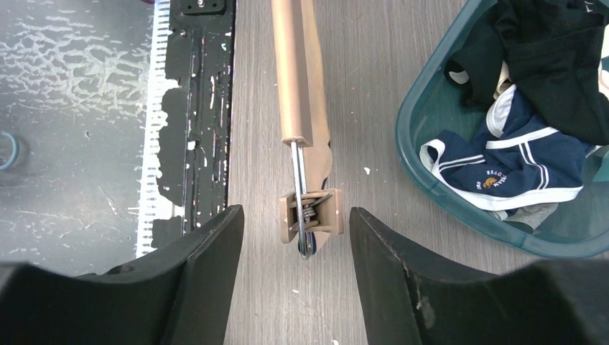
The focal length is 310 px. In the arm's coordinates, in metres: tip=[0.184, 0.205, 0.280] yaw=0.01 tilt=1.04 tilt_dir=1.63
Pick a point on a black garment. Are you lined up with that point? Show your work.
Black garment: at (540, 34)
Spot straight below the gripper: (294, 214)
Error right in the image: about 0.239 m
Error up in the image: about 0.189 m
Image right, in the arm's axes = (cos(yaw), sin(yaw)) = (cos(0.01), sin(0.01)) = (1.000, 0.010)
Image up, in the arm's axes = (-sin(yaw), cos(yaw)) = (-0.010, 1.000)
Move = error right * image right + error up * image up = 0.239 * (1.000, 0.010) + 0.189 * (-0.010, 1.000) = (0.237, 0.191) m
New position = tip + move = (0.184, 0.205) + (0.237, 0.191) = (0.421, 0.396) m
Length of the move = sqrt(0.237^2 + 0.191^2) = 0.304 m
Lined up (within 0.02 m)? 0.304 >= 0.02, so no
